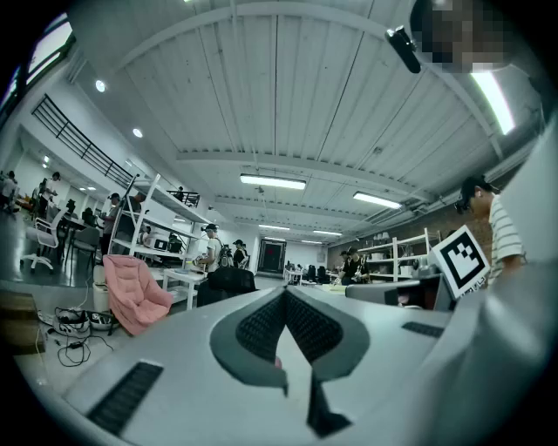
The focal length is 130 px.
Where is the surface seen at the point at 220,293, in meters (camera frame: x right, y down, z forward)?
(-0.430, 0.527, 0.827)

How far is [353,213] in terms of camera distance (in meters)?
3.776

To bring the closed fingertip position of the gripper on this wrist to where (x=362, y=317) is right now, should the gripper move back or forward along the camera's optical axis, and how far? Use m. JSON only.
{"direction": "back", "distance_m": 0.053}

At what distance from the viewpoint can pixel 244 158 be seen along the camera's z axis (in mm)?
2016

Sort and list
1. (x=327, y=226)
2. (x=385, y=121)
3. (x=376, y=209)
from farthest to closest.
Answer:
(x=327, y=226), (x=376, y=209), (x=385, y=121)

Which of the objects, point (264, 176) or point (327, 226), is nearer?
point (264, 176)

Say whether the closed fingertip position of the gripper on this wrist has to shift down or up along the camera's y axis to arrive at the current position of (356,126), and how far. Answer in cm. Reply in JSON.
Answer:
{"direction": "up", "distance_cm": 128.0}

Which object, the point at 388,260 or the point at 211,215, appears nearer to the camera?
the point at 388,260

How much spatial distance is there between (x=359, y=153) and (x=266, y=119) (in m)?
1.476

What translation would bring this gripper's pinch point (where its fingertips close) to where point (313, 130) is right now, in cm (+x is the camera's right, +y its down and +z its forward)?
(44.4, -128.2, 142.4)

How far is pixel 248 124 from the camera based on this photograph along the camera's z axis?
1537mm

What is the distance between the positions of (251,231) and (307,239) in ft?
6.935

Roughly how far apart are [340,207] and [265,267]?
11.003ft

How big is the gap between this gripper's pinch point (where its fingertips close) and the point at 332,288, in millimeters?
2385

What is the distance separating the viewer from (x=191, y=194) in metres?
5.832

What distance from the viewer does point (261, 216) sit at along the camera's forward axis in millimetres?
4617

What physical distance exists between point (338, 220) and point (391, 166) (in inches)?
101.33

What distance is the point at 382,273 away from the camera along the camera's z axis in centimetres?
298.8

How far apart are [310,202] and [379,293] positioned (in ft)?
11.559

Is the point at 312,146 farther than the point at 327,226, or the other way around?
the point at 327,226

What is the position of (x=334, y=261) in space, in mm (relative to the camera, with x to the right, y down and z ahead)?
(1991, 1491, 4485)

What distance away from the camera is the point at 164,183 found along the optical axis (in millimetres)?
5261

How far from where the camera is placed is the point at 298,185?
2.224 meters

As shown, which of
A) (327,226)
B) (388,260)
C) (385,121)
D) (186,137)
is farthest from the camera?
(327,226)

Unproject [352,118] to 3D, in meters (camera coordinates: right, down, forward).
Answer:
(0.893, -1.270, 1.242)

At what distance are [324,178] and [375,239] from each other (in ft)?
8.866

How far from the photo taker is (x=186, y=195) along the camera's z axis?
231.80 inches
